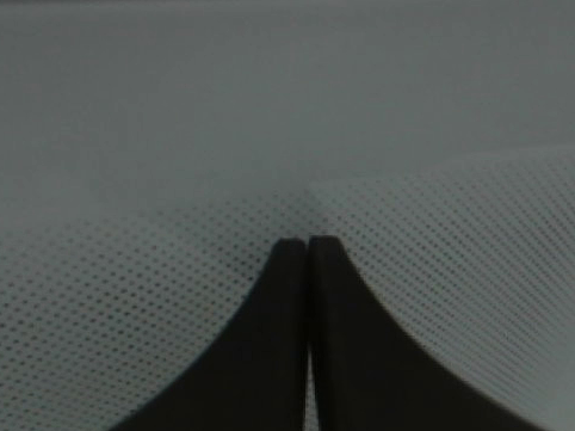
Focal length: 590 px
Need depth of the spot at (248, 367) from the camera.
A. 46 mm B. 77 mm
B
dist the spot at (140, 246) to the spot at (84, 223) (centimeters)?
1.1 cm
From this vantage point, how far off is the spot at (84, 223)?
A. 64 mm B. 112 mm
B
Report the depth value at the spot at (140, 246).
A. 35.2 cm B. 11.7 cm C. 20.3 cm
B
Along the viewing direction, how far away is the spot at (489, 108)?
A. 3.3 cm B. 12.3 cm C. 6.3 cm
B
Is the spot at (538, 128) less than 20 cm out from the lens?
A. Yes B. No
A
